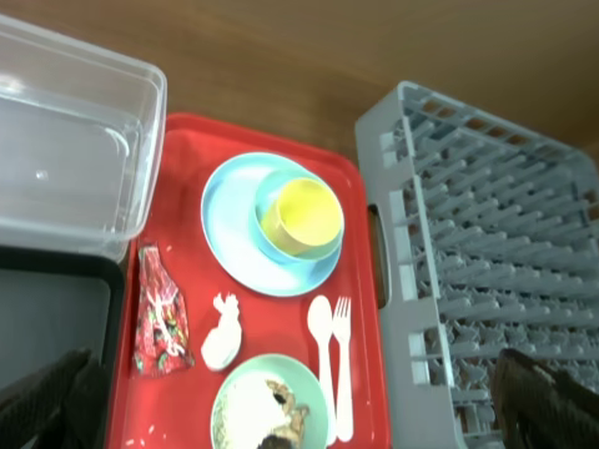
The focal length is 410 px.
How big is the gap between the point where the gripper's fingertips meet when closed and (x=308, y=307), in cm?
39.3

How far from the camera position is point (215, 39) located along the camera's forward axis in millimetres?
581

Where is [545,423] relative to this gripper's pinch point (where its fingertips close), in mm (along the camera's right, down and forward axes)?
(47, 3, -20)

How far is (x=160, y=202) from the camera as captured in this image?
450 mm

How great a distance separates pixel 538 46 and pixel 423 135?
0.272 m

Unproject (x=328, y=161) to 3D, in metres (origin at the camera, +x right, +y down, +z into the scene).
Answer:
(0.042, -0.090, 0.578)

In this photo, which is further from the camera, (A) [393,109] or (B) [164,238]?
(A) [393,109]

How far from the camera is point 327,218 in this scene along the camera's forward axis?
434 mm

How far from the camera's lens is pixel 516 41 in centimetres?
68.2

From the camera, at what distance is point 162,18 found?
1.814 feet

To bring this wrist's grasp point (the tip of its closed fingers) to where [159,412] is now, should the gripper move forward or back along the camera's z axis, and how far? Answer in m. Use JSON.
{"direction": "forward", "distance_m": 0.277}

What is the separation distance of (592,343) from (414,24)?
58.8cm

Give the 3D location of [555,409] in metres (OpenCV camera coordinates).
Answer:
(0.045, 0.033, 0.071)

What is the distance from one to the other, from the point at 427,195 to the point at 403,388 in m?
0.289

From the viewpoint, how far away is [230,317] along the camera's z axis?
1.400ft

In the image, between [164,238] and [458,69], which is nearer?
[164,238]

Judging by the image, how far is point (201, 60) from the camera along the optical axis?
0.555 metres

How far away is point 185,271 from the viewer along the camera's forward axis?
43.3cm

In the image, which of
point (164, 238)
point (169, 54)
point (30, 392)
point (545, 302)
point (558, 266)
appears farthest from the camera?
point (558, 266)

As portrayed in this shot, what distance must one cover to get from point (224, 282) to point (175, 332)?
7.6cm

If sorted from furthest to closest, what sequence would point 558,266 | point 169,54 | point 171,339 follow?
point 558,266
point 169,54
point 171,339

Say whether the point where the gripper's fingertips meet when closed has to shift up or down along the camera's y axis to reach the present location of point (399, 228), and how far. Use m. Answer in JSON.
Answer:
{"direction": "up", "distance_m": 0.028}

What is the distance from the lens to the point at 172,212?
0.452 meters

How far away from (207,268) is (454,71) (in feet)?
1.934

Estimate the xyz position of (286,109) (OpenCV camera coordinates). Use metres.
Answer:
(-0.019, -0.168, 0.592)

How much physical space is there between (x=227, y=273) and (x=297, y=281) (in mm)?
84
